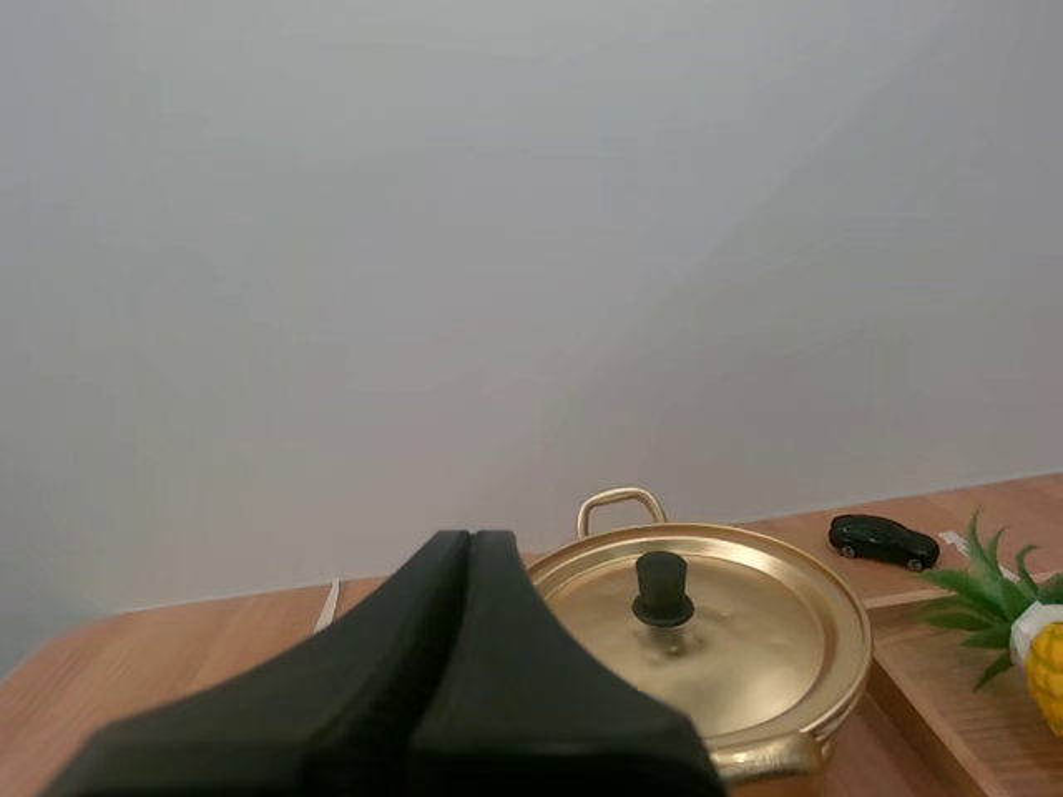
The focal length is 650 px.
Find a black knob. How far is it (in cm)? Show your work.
Location: (661, 605)
Edges: (663, 552), (663, 626)
Span in the image = 626 − 552 = 74 px
True span ≈ 3.3 cm
Distance = focal length × true span / span in the image = 650 × 3.3 / 74 = 29.0 cm
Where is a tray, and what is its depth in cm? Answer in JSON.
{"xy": [984, 743], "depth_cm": 28.9}
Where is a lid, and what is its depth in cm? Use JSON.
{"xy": [718, 618], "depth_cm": 29.1}
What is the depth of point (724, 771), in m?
0.197
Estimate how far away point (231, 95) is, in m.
0.406
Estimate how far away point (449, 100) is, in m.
0.416
